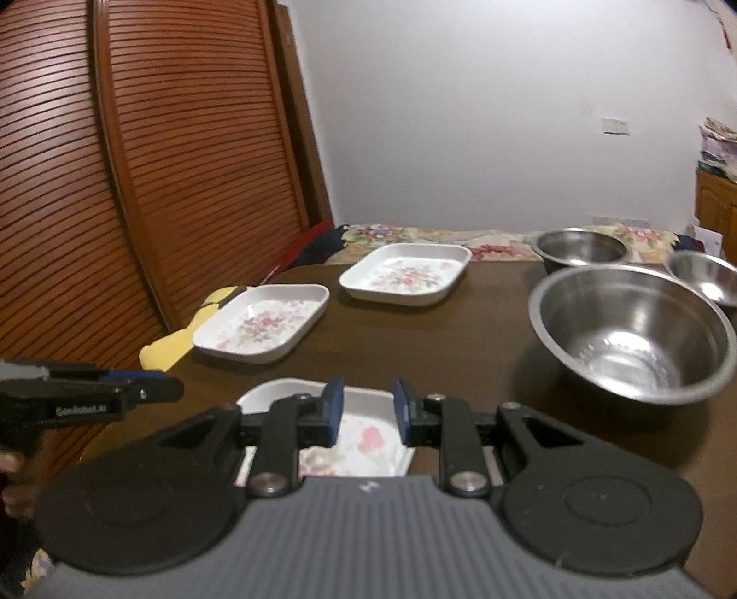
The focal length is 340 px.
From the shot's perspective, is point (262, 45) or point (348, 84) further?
point (348, 84)

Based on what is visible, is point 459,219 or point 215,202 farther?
point 459,219

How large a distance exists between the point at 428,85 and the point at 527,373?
78.41 inches

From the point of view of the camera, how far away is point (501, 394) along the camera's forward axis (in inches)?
9.49

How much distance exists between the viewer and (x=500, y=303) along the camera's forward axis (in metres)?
0.350

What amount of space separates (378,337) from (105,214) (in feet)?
2.452

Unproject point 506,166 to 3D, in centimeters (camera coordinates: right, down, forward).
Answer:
(80.5, -80.3, 177.8)

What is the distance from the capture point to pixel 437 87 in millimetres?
1688

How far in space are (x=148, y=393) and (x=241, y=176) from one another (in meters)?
0.963

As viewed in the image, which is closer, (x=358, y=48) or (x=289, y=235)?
(x=289, y=235)

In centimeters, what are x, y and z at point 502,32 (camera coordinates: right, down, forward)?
(74.9, -152.8, 135.7)

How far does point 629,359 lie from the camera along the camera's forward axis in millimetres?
224

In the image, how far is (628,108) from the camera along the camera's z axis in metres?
1.264

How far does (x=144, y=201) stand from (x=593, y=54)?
2.200 meters

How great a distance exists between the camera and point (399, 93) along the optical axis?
1.792m

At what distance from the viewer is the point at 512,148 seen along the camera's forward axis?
171.3cm

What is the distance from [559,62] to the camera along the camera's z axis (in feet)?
4.346

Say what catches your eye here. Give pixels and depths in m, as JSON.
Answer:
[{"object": "large steel bowl", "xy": [631, 331], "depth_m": 0.239}, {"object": "louvered wooden door", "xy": [161, 161], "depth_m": 0.723}]
